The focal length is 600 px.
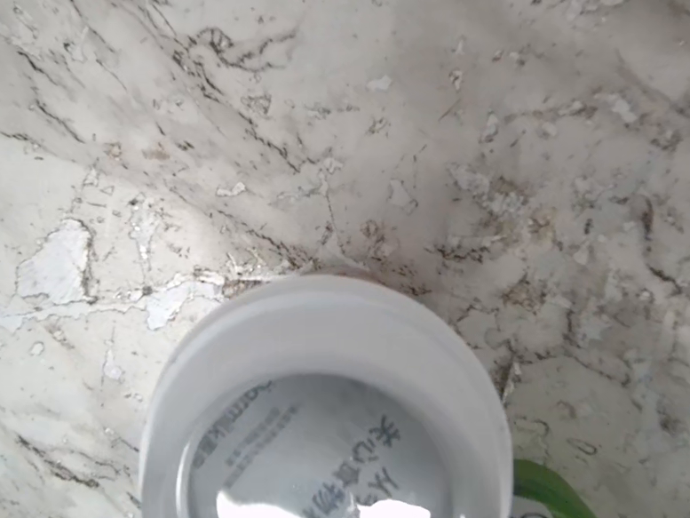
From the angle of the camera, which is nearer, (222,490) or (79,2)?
(222,490)

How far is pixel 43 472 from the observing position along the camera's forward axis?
19.7cm

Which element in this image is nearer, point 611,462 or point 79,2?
point 79,2

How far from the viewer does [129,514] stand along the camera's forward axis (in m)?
0.199

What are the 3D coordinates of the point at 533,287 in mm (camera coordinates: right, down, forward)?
(54, 7, 177)

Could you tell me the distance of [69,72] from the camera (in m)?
0.168

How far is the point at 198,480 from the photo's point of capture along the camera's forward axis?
113 millimetres

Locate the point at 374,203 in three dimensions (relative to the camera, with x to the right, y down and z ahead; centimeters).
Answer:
(0.8, -1.5, 17.3)

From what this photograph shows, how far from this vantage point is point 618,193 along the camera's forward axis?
0.559ft

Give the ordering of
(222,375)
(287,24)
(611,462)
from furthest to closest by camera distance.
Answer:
(611,462), (287,24), (222,375)

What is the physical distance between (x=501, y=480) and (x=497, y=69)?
103mm

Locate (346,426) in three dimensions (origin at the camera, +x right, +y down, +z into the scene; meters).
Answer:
(0.000, 0.028, 0.108)

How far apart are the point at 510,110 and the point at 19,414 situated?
0.177 metres

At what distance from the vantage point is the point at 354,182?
0.172 meters

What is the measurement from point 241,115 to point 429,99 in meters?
0.053

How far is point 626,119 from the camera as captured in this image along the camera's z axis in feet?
0.545

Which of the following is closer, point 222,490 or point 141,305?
point 222,490

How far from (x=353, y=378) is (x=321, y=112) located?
0.288 feet

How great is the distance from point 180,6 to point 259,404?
0.110 m

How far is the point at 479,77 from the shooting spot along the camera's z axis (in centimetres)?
16.5

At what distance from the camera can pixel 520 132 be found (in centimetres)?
16.8

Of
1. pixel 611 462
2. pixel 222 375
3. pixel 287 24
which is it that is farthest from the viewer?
pixel 611 462

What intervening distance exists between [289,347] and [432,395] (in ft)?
0.083
